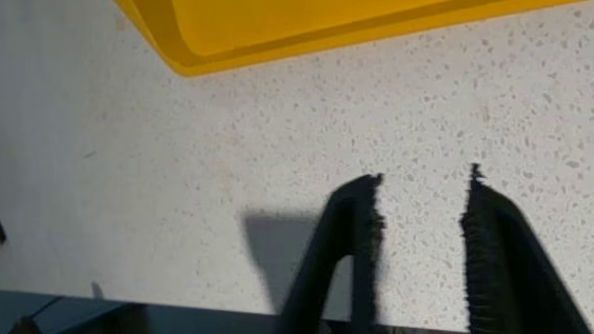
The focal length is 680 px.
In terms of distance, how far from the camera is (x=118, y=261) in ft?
2.25

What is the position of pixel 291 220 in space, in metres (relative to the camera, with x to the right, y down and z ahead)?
(-0.004, 0.038, 0.474)

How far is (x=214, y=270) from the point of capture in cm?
56.3

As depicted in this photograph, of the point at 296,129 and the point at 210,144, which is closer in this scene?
the point at 296,129

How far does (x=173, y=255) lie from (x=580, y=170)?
38.9cm

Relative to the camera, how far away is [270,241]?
49.7 cm

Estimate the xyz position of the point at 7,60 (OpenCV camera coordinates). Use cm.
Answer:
(-29.5, -10.6, 73.9)

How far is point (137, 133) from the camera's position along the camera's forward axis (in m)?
0.59

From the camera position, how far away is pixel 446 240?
37.8 cm

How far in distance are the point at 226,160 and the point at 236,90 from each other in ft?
0.19

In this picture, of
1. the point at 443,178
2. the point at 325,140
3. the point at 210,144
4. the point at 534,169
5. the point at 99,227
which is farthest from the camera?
the point at 99,227

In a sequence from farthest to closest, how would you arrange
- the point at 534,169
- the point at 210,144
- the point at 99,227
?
the point at 99,227
the point at 210,144
the point at 534,169

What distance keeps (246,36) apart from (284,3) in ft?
0.15

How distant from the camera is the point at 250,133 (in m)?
0.48

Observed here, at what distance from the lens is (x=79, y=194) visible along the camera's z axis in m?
0.71

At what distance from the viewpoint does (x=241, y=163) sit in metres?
0.50

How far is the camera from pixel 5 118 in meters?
0.79

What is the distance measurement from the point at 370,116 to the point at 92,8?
0.981 ft

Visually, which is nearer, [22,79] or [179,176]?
[179,176]

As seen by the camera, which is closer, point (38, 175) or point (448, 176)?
point (448, 176)

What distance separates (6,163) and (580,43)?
27.60 inches

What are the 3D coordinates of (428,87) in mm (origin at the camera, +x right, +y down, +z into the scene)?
(69, -41, 361)

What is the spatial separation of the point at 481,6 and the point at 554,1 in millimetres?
36
